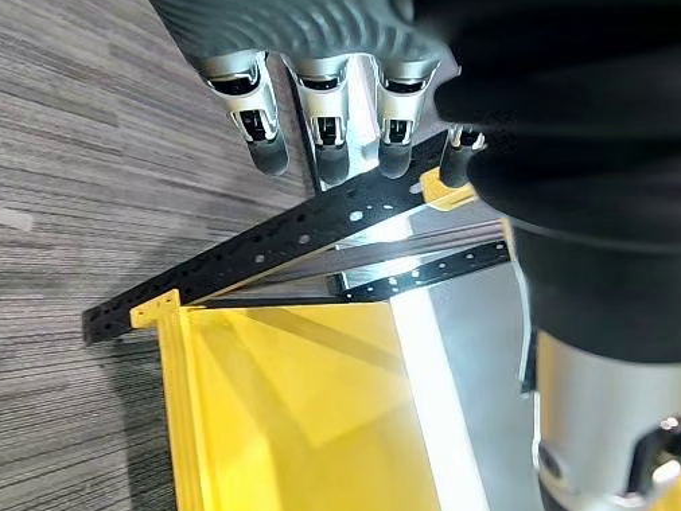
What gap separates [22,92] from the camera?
1.938 feet

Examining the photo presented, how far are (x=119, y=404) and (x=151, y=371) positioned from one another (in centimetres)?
6.0

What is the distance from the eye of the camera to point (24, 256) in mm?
525

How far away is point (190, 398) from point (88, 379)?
0.695 ft

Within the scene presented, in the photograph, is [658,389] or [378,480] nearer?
[658,389]

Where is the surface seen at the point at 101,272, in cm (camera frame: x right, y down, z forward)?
(-32.7, 2.5, 59.1)

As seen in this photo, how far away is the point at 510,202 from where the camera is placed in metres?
0.061

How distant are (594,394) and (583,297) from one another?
0.018 meters

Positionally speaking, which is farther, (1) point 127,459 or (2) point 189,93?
(2) point 189,93

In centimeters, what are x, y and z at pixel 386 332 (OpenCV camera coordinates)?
(8.4, 13.9, 74.1)

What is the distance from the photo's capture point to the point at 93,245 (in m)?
0.596

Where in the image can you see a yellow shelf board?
(276, 464)

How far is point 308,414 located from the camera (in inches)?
20.22

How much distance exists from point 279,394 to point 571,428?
1.483 ft

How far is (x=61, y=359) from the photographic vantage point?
1.686ft

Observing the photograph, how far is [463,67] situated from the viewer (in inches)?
2.47

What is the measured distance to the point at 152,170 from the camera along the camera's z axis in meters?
0.715

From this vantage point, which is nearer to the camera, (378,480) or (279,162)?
(279,162)
